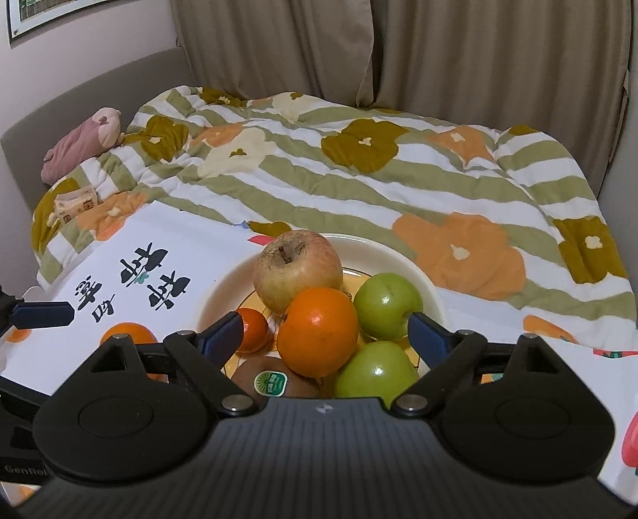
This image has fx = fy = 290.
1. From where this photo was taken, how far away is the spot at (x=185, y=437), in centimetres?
4.3
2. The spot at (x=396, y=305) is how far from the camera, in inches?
8.1
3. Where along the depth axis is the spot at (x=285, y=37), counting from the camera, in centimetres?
106.2
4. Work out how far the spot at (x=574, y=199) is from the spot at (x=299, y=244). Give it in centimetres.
81.0
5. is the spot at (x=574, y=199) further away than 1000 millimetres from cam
No
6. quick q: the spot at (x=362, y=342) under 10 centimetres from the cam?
No
